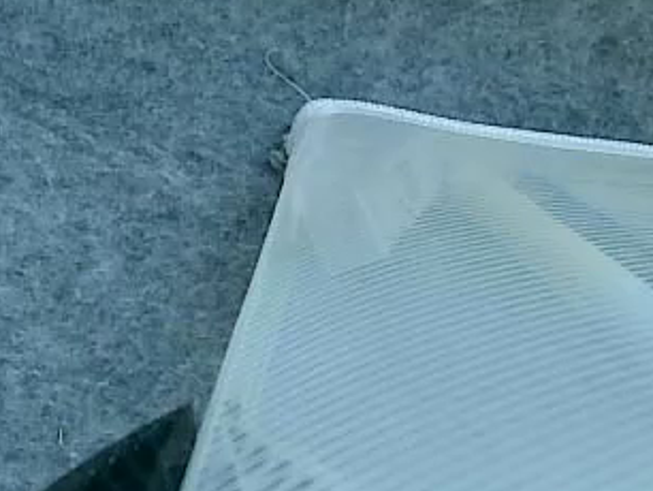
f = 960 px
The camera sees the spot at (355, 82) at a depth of 279 millimetres.
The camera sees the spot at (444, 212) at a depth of 257 millimetres.
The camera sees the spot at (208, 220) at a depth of 267 millimetres.
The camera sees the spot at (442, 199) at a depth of 258 millimetres.
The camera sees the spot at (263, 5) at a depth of 278 millimetres.
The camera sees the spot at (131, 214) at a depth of 265 millimetres.
